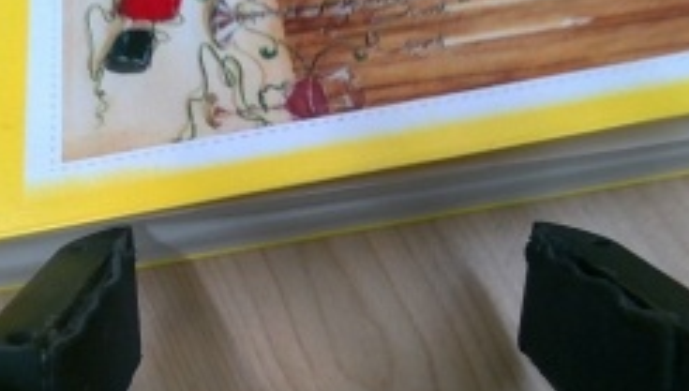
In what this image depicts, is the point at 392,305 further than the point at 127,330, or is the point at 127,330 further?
the point at 392,305

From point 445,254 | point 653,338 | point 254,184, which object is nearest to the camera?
point 653,338

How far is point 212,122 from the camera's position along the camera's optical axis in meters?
0.101

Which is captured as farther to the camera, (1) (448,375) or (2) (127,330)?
(1) (448,375)

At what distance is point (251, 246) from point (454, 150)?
0.138 feet

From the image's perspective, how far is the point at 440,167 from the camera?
10.0 centimetres

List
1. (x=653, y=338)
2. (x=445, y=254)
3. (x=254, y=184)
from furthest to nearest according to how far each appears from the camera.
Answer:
(x=445, y=254), (x=254, y=184), (x=653, y=338)

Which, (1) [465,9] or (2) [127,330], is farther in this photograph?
(1) [465,9]

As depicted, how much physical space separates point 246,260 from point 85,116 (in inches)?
1.53

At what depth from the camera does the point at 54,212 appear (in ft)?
0.309

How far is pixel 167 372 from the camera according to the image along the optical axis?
10.6 centimetres

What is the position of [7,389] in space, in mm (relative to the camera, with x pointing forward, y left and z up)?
(57, 34, -20)

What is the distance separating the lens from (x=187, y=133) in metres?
0.100

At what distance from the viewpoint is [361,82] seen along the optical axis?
0.105m

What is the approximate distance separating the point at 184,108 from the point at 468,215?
0.188 ft

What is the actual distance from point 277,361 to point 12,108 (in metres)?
0.065

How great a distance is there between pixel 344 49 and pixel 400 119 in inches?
0.68

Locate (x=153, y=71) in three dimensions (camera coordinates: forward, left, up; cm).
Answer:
(10.6, 3.4, 2.2)

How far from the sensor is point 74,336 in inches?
2.45

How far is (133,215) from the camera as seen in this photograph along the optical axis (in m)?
0.095

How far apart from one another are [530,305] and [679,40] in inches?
2.16

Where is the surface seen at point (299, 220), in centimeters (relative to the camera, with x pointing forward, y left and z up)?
(11.5, 0.9, -0.5)

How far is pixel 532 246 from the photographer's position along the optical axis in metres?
0.090
